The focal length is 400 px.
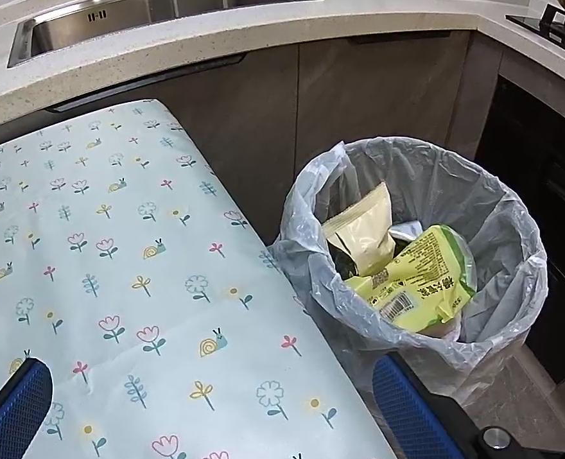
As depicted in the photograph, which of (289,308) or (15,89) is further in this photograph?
(15,89)

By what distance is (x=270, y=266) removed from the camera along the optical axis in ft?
0.96

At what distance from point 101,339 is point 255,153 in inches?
20.35

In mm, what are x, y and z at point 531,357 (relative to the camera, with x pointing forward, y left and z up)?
(964, -760, -361)

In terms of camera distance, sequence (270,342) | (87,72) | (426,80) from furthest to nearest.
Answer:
(426,80) > (87,72) > (270,342)

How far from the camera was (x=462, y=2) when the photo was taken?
829mm

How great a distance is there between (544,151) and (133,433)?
0.95 m

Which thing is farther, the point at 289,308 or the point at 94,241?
the point at 94,241

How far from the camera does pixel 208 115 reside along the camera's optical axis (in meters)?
0.60

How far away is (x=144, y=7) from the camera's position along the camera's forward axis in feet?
2.73

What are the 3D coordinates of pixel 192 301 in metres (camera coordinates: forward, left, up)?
(0.267, 0.062, -0.050)

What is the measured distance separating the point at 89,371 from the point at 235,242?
14.7 cm

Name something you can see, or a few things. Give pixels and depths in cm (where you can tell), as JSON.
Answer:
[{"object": "pale yellow snack pouch", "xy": [361, 225], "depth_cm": 37.0}, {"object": "flower-print tablecloth", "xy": [92, 287], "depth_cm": 27.0}, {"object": "white counter", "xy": [142, 42], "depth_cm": 47.7}, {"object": "green-yellow packet", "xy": [426, 289], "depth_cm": 37.7}, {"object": "clear plastic liner", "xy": [522, 274]}, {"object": "steel sink", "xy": [156, 8], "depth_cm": 84.1}]

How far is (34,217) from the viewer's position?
323mm

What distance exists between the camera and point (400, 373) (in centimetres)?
10.1

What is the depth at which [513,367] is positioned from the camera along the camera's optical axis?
3.293 ft

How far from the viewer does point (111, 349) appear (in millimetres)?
235

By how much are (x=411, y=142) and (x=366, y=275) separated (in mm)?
156
